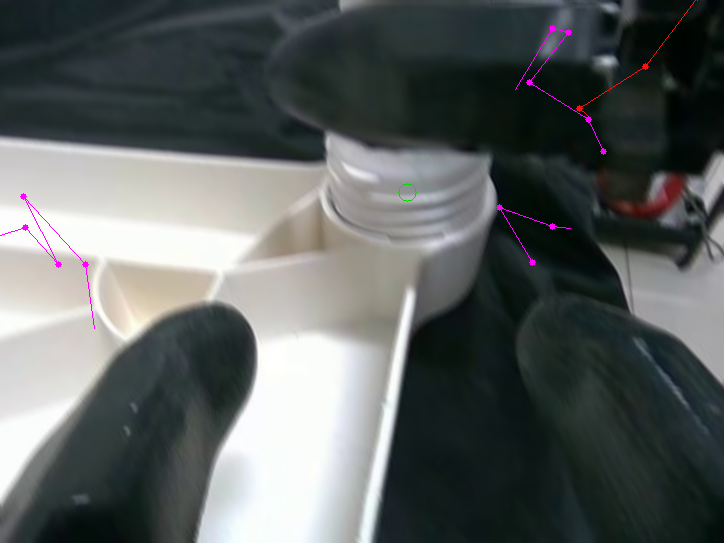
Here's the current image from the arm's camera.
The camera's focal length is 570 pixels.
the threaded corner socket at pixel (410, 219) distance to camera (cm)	15
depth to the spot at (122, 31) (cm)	28
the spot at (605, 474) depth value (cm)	7
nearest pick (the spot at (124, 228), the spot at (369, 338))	spot at (369, 338)
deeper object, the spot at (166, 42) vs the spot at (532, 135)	spot at (166, 42)
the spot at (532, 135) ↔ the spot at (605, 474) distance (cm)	7
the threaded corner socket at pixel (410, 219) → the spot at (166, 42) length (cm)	19
